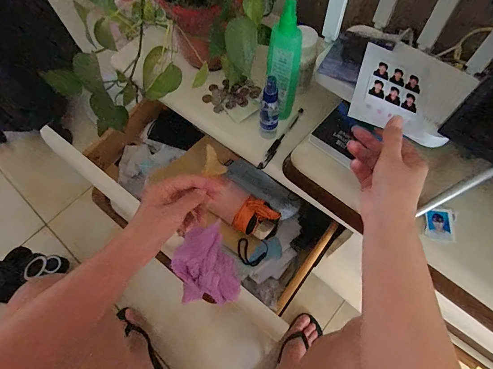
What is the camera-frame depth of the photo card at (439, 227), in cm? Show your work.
Edge pixels: (439, 208), (439, 241)
Actual span across the view ≈ 4.3 cm
Span in the image = 241 − 208 = 33 px
Focal length ≈ 300 px
Depth = focal length × actual span ÷ span in the image = 300 × 4.3 ÷ 33 = 39.1 cm
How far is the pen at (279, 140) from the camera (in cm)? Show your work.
Edge pixels: (301, 108), (259, 169)
Actual span across the view ≈ 13.3 cm
Span in the image = √((301 − 259)² + (169 − 108)²) = 74 px
Depth = focal length × actual span ÷ span in the image = 300 × 13.3 ÷ 74 = 53.9 cm
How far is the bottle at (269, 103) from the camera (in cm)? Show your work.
Edge pixels: (271, 75), (268, 139)
Actual span across the view ≈ 10.2 cm
Span in the image = √((271 − 268)² + (139 − 75)²) = 64 px
Depth = focal length × actual span ÷ span in the image = 300 × 10.2 ÷ 64 = 47.8 cm
